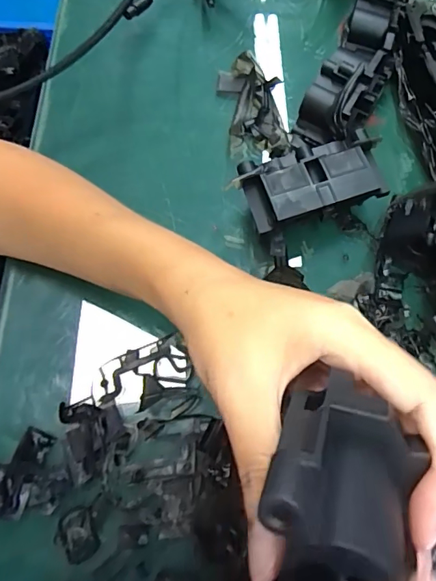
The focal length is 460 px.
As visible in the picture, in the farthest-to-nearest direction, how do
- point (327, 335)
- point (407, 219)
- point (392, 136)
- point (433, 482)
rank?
point (392, 136) > point (407, 219) > point (327, 335) > point (433, 482)

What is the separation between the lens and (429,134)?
1.106 ft

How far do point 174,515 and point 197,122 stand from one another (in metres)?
0.267

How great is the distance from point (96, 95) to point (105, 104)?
0.012 meters

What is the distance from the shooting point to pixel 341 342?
0.165m

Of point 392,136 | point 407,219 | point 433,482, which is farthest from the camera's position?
point 392,136

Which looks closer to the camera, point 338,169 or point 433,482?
point 433,482

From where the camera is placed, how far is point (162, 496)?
304 millimetres

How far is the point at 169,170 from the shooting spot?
0.362 m

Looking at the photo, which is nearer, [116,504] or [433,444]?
[433,444]

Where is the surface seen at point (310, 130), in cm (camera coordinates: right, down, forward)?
(7.6, -13.1, 34.8)

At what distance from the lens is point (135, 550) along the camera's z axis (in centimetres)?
30.4

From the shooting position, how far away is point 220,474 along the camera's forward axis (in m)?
0.298

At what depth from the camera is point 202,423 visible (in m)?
0.313

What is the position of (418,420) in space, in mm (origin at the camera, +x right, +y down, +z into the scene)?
(65, 40, 151)

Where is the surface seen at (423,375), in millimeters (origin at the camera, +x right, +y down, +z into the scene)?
(70, 27, 154)

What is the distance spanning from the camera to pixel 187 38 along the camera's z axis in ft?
1.303

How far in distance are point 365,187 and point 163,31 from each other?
25.5cm

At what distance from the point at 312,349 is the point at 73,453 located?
193mm

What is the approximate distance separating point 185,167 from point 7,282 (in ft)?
0.463

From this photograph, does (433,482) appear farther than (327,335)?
No

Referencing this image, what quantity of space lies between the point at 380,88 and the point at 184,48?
0.184 metres

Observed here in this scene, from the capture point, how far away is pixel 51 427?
320 mm
